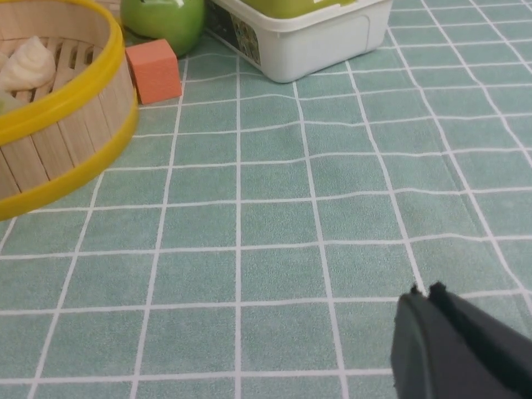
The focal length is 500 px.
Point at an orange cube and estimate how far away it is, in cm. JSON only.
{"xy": [152, 71], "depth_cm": 39.9}
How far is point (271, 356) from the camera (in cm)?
24.1
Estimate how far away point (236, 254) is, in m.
0.29
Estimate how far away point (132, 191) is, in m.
0.34
